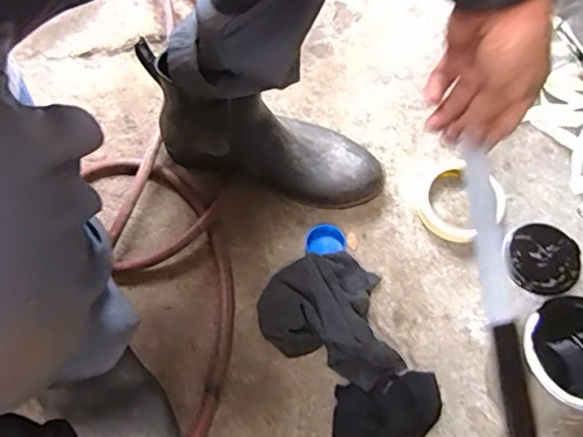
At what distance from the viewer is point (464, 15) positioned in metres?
0.42

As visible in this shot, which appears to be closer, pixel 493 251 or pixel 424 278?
pixel 493 251

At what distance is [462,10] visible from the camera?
0.42 m

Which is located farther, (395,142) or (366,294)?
(395,142)

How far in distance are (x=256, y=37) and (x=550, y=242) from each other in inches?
15.80

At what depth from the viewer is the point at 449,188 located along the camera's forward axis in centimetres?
67.0

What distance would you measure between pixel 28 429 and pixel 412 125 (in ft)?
1.79

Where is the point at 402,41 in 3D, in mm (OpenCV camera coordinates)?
(152, -243, 770)

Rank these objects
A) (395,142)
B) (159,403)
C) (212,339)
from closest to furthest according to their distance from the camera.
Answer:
(159,403) → (212,339) → (395,142)

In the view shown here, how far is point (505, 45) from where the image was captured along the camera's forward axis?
38.8 centimetres

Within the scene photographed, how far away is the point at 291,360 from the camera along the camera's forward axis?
1.901 feet

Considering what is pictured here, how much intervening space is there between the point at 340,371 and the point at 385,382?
45mm

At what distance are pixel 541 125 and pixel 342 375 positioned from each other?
0.40 m

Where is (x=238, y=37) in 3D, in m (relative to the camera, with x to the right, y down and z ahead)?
(-0.046, -0.155, 0.478)

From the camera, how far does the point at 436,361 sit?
58.3cm

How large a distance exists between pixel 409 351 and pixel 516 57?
0.32m

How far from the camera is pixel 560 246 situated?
2.084 ft

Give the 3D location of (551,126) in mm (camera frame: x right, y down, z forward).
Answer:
(319, -113, 696)

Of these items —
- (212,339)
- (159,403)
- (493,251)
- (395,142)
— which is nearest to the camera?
(493,251)

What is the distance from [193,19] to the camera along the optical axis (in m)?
0.51

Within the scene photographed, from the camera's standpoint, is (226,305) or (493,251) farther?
(226,305)

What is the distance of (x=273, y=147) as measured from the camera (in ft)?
2.01

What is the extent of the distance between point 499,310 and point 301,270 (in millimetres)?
237
